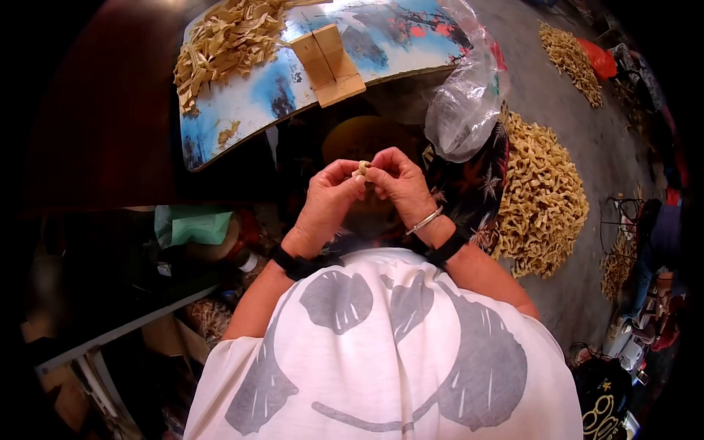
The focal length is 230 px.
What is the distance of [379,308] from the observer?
204 mm

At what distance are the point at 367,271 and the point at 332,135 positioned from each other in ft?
1.81

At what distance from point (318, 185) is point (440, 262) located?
209mm

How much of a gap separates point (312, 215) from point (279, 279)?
0.324 ft

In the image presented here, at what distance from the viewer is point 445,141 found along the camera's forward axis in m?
0.31

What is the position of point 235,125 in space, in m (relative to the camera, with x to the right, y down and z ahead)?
(-0.200, -0.196, 0.315)

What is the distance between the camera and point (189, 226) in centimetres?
55.6

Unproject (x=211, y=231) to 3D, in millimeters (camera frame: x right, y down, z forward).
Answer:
(-461, -26, 642)

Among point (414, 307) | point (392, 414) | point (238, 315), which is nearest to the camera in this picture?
point (392, 414)

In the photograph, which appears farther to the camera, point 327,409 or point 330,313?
point 330,313

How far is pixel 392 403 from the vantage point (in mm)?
121

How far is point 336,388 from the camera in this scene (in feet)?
0.44

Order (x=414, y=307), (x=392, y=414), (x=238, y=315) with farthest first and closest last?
(x=238, y=315)
(x=414, y=307)
(x=392, y=414)

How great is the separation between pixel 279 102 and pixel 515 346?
0.44 metres

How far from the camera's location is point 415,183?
0.30m

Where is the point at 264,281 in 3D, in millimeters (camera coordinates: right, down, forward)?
(-122, 58, 297)

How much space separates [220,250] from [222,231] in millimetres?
81

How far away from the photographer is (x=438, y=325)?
0.18 metres

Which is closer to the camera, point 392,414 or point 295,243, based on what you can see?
point 392,414

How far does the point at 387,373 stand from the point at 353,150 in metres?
0.68

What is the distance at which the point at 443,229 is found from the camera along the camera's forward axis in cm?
29.4

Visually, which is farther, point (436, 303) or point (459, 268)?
point (459, 268)

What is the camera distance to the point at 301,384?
13.7 cm
